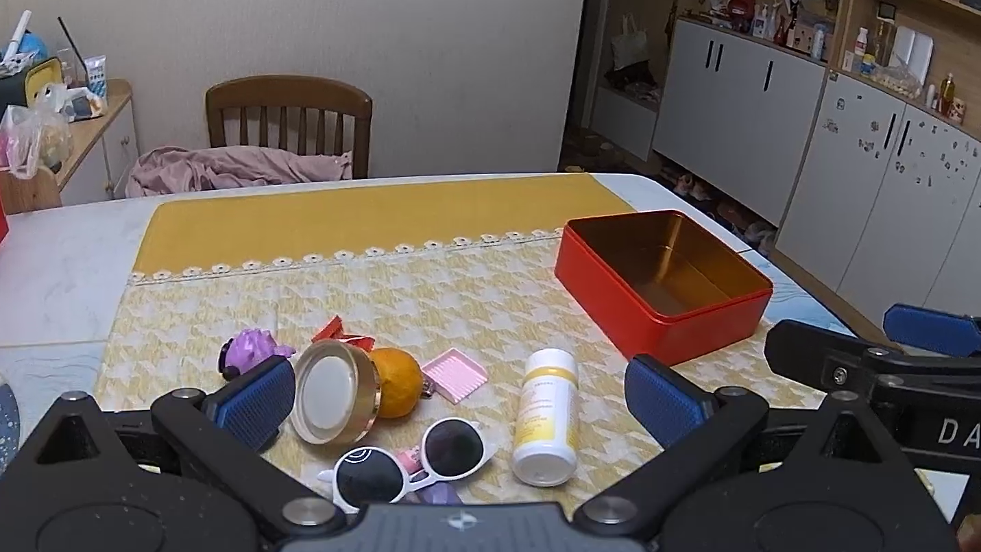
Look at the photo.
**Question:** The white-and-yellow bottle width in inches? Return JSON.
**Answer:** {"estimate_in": 1.8}

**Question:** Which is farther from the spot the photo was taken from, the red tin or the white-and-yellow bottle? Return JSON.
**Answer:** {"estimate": "red tin"}

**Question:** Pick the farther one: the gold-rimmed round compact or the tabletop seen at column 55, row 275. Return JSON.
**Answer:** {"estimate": "tabletop"}

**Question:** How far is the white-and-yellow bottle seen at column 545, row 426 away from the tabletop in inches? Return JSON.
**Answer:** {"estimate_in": 22.4}

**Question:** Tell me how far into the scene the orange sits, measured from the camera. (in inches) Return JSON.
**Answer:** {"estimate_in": 14.1}

